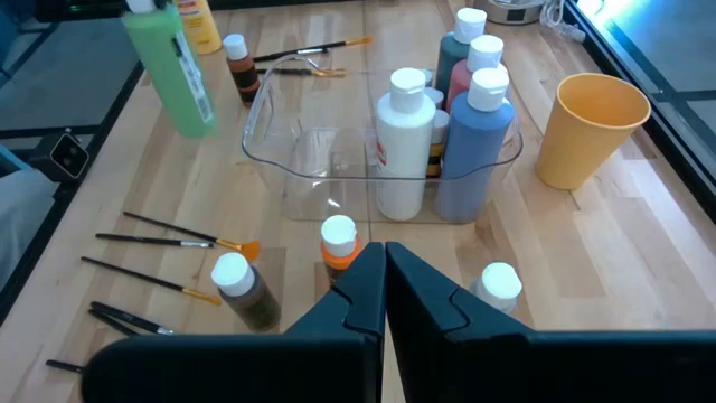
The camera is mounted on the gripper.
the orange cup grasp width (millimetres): 76
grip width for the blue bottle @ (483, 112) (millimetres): 44
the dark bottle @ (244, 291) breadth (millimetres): 30
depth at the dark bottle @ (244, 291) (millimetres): 267
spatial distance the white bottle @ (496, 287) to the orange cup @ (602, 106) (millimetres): 261
